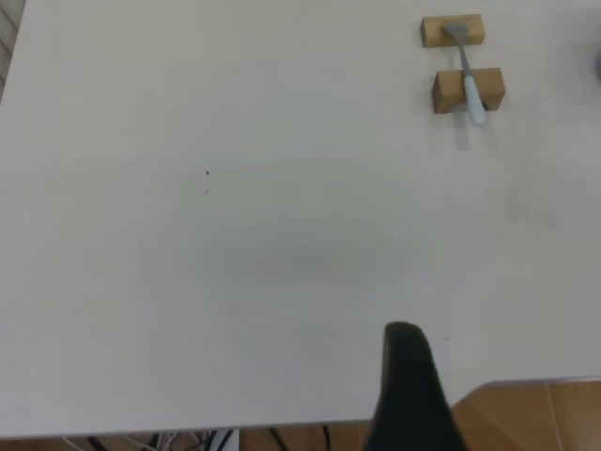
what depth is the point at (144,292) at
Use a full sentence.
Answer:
In this image, the depth of the point at (144,292) is roughly 49.3 cm.
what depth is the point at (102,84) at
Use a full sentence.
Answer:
In this image, the depth of the point at (102,84) is roughly 58.3 cm.
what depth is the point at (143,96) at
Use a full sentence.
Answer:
In this image, the depth of the point at (143,96) is roughly 57.6 cm.
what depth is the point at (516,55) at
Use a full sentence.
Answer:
In this image, the depth of the point at (516,55) is roughly 58.4 cm.
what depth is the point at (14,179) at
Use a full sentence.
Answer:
In this image, the depth of the point at (14,179) is roughly 54.1 cm.
